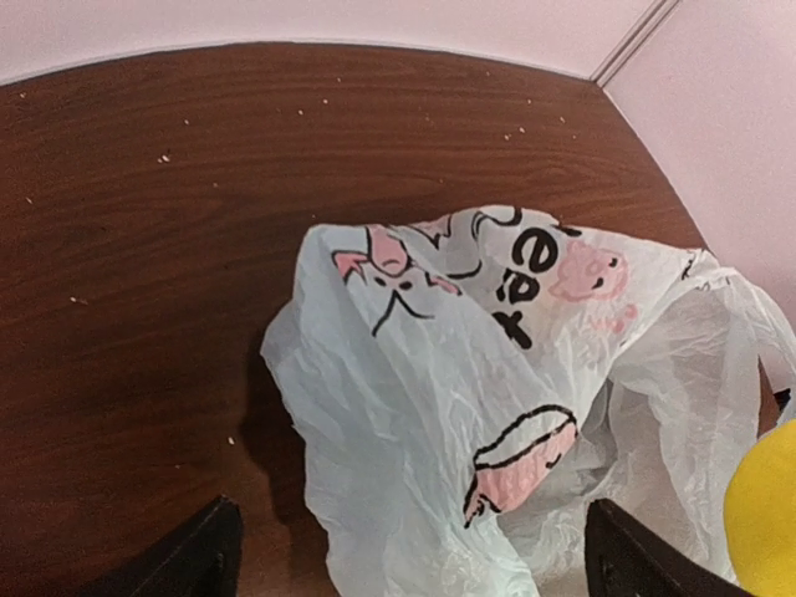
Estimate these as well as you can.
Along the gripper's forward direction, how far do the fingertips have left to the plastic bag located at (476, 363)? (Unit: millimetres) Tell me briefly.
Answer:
Around 68 millimeters forward.
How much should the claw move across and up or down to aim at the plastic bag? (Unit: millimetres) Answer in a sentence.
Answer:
Go 23 millimeters to the right and 6 millimeters up.
